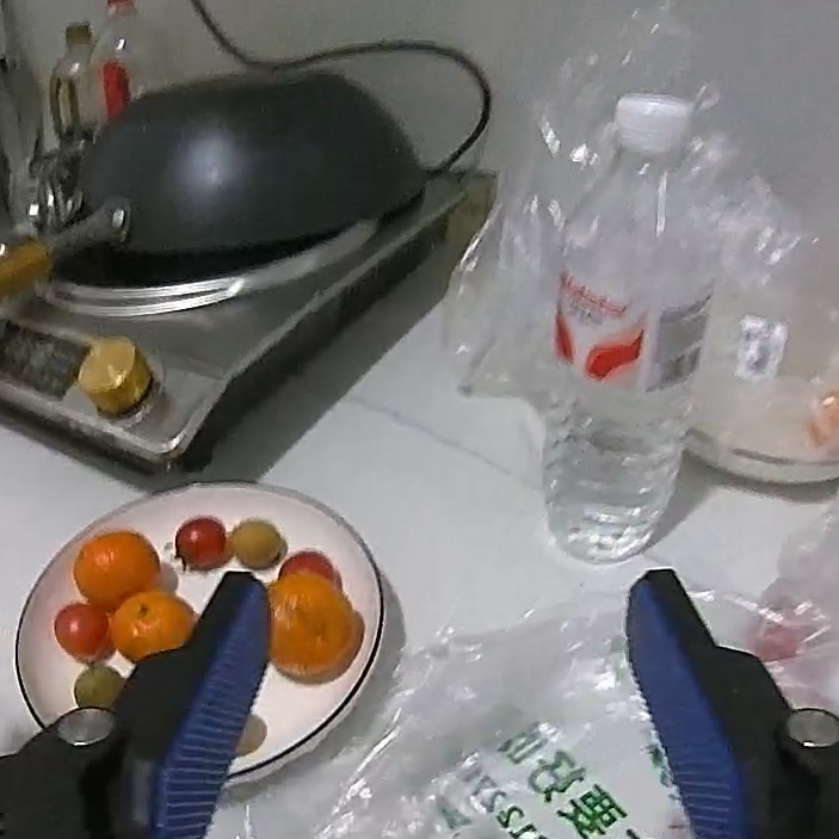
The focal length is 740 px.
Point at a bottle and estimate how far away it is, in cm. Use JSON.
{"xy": [640, 273], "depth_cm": 28.6}
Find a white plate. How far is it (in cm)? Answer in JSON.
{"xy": [295, 715], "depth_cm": 28.8}
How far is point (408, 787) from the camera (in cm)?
26.7
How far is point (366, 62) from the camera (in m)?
0.678
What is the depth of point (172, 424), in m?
0.368
